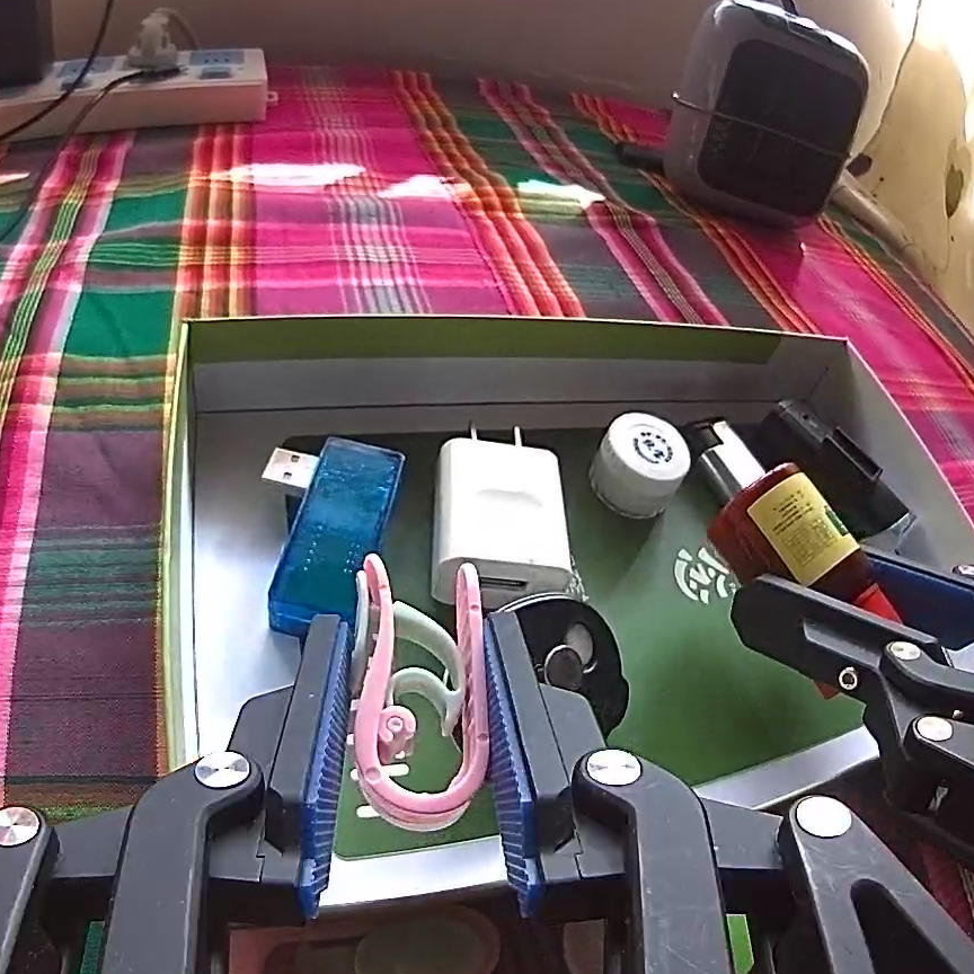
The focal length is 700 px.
- To bring the white round cap at column 638, row 460 toward the bottle at column 788, row 537, should the gripper drag it leftward in the image?
[A] yes
[B] no
- B
- Scanning upward from the bottom edge of the image, which of the white charger or the power strip do you hit last?
[A] the white charger
[B] the power strip
- B
- Poking the power strip so it drifts away from the bottle at column 788, row 537: left or right side, as the camera sees it?
[A] right
[B] left
- A
- In a swap of the white charger and the power strip, is the power strip's trip across the image toward the right or left?
[A] right
[B] left
- A
- Scanning this photo from top to bottom, which of the white round cap at column 638, row 460 or the power strip do you reach last?
[A] the white round cap
[B] the power strip
- A
